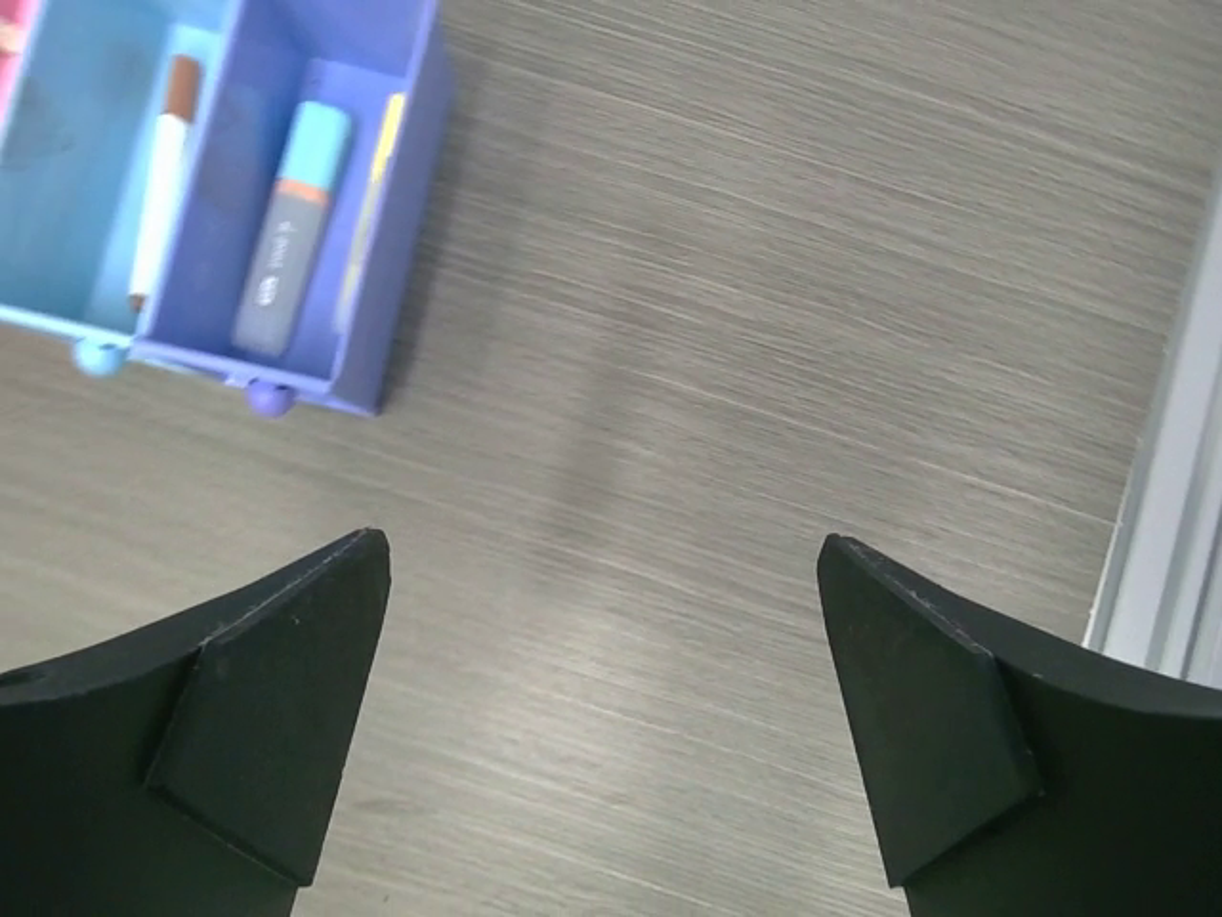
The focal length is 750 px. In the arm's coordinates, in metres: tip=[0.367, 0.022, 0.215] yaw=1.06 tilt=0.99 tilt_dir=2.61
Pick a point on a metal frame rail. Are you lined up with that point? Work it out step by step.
Metal frame rail: pixel (1165, 518)
Spot straight below the gripper: (594, 545)
Gap right in the image ~ 0.277 m
Gap up in the image ~ 0.014 m
Image right, in the arm's axes = (cos(yaw), sin(yaw)) = (cos(1.06), sin(1.06)) = (0.489, 0.872)
Image up, in the arm's axes = (-sin(yaw), cos(yaw)) = (-0.872, 0.489)
Move = gap right * image right + gap up * image up = 0.277 * (0.489, 0.872) + 0.014 * (-0.872, 0.489) = (0.123, 0.248) m
Target = tip + move = (0.367, 0.022) + (0.123, 0.248) = (0.490, 0.270) m
Length of the move = sqrt(0.123**2 + 0.248**2) = 0.277 m
Lined up (within 0.02 m)? 0.277 >= 0.02, so no
